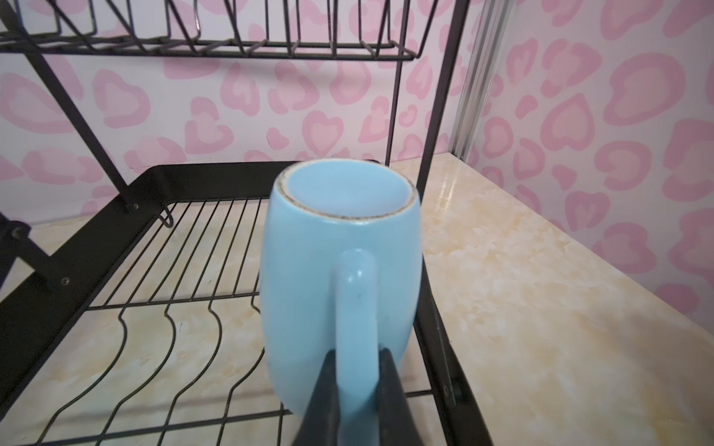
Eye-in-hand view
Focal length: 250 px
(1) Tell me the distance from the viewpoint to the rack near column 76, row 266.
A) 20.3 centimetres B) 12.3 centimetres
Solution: A) 20.3 centimetres
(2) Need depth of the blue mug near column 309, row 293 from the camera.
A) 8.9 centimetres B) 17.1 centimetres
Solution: A) 8.9 centimetres
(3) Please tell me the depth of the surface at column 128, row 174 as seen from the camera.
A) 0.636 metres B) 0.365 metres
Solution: B) 0.365 metres
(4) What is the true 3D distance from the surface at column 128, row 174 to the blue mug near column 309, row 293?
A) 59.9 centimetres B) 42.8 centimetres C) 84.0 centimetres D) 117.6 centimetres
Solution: B) 42.8 centimetres
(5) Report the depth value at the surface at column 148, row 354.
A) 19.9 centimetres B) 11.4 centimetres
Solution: A) 19.9 centimetres
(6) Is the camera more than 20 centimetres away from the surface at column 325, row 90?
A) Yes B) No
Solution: A) Yes
